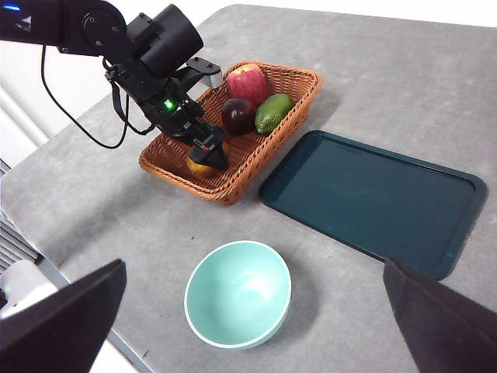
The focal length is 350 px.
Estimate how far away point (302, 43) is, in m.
0.771
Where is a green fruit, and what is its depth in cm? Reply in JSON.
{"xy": [273, 113], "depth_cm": 55.0}
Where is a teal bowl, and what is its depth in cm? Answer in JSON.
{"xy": [238, 294], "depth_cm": 43.0}
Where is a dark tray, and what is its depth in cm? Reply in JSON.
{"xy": [373, 198], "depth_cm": 47.1}
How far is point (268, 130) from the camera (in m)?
0.556
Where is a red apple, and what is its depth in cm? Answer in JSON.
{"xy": [247, 81], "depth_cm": 59.6}
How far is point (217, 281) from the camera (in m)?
0.429
